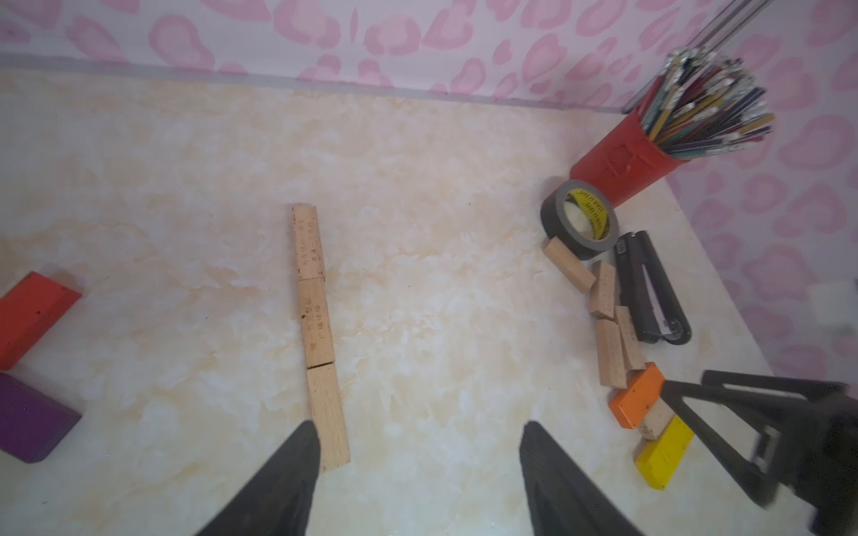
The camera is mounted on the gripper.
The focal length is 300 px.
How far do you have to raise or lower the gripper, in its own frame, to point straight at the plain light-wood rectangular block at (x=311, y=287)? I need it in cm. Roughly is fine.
down by 5
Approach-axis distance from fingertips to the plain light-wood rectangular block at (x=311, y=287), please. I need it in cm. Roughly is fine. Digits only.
18
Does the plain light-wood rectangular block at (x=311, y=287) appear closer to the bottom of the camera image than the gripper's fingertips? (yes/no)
No
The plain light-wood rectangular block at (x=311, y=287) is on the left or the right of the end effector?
left
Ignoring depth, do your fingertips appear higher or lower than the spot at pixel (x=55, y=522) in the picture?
Higher
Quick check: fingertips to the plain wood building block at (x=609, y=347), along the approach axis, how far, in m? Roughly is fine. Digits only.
0.21
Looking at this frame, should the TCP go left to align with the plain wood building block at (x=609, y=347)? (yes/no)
No
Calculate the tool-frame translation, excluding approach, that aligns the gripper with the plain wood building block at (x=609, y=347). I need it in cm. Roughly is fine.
right by 22 and down by 15
